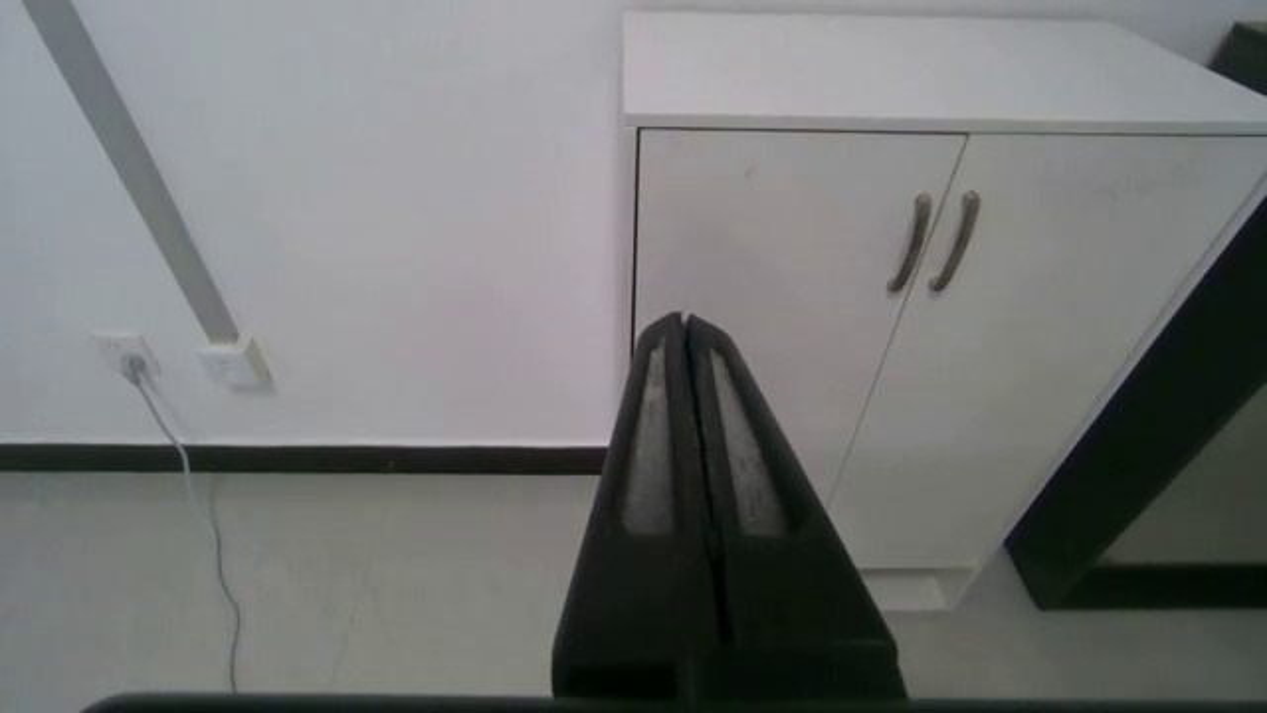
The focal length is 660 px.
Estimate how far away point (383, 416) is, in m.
1.05
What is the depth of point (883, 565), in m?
0.88
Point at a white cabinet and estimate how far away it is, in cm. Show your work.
Pixel: (792, 317)
Edge pixels: (634, 308), (1166, 316)
Size in the image = sqrt((1166 - 634)^2 + (316 - 308)^2) = 532 px
Actual size: about 48.4 cm
Depth = focal length * actual size / size in the image = 660 * 48.4 / 532 = 60.0 cm
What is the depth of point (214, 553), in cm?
103.3
